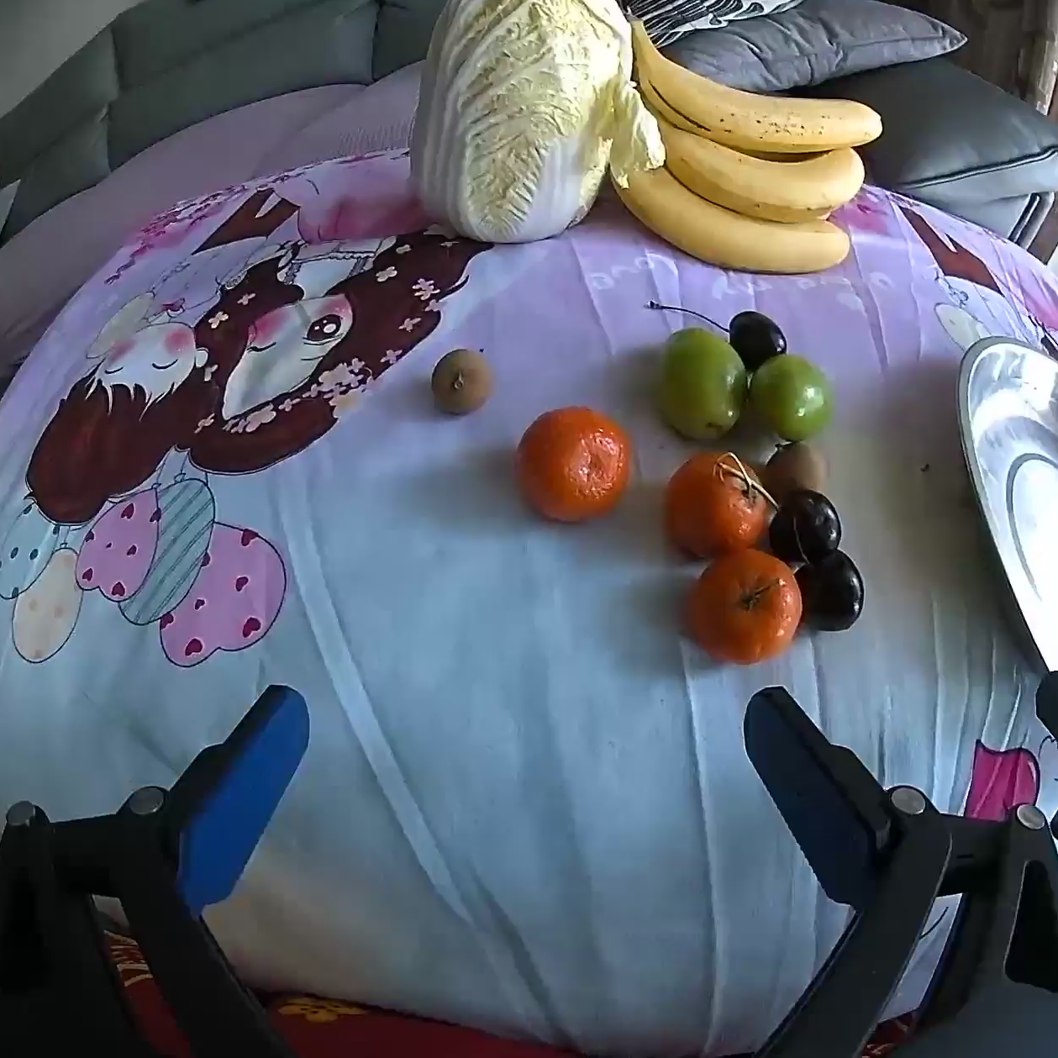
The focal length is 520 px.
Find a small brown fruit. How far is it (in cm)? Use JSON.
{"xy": [463, 381], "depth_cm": 20.0}
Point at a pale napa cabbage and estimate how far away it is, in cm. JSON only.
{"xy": [528, 100], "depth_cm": 16.9}
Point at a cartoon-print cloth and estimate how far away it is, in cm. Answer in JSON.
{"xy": [215, 494], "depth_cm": 20.7}
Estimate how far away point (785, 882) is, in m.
0.126
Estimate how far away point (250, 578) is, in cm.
18.8
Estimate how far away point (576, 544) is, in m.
0.185
